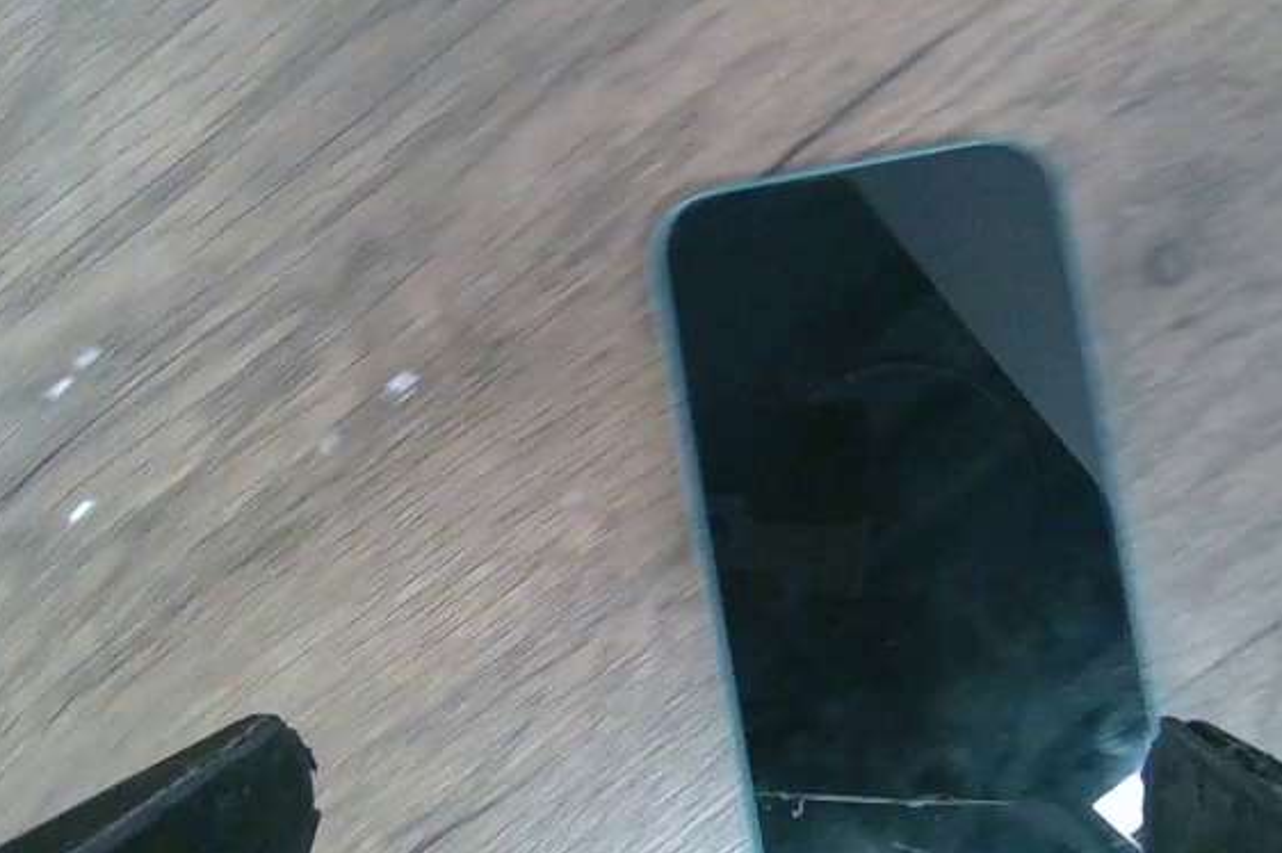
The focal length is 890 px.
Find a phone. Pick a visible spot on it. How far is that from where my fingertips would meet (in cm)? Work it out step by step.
Where the fingertips would meet: pixel (726, 777), depth ≈ 9.5 cm
Phone: pixel (881, 375), depth ≈ 15.8 cm
Forward = object depth − fingertip depth = 15.8 − 9.5 = 6.3 cm
Right of the fingertips ≈ 2.8 cm
Down from the fingertips ≈ -4.9 cm
Straight-line distance = √(forward² + right² + down²) = √(6.3² + 2.8² + (-4.9)²) = 8.5 cm
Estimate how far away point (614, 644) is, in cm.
16.4
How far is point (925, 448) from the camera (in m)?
0.157
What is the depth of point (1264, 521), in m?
0.153
